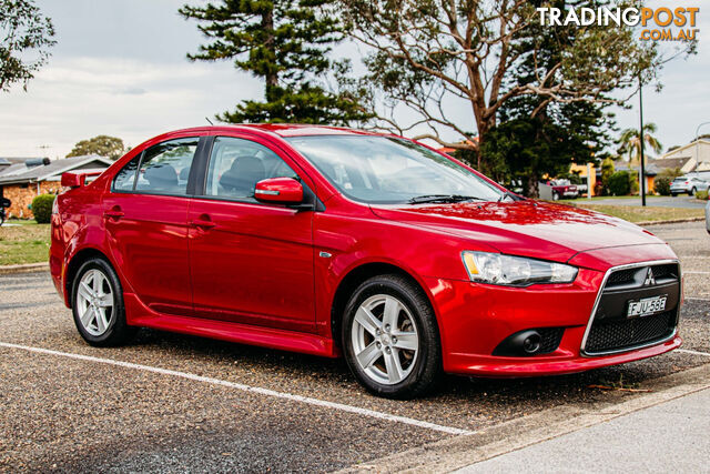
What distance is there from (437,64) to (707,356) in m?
31.5

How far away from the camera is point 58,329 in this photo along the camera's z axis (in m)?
7.45

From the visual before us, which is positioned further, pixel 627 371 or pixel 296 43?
pixel 296 43

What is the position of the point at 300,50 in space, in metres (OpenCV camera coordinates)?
(-2.64, -8.96, 37.81)

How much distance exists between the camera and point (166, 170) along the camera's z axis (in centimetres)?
609

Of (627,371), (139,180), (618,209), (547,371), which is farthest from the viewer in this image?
(618,209)

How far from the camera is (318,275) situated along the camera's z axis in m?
4.86

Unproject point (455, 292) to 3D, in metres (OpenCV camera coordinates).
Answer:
(0.54, 0.30, 4.22)

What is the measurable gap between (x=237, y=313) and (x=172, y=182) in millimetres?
1259

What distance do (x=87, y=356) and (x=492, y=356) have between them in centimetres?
338

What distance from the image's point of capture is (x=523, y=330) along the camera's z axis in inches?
163

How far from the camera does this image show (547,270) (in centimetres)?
414

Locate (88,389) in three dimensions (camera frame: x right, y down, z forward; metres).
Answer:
(-1.72, 0.98, 5.07)

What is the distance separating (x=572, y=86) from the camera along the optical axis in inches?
1266

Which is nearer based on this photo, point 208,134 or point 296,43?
point 208,134

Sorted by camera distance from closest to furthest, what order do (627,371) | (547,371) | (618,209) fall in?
(547,371)
(627,371)
(618,209)

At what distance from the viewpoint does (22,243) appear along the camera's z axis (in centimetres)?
2155

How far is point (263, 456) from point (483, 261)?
152cm

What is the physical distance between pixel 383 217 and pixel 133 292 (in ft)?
8.03

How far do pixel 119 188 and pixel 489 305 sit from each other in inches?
140

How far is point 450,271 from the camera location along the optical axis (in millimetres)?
4242

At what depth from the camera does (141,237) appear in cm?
599

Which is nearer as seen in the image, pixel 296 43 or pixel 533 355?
pixel 533 355
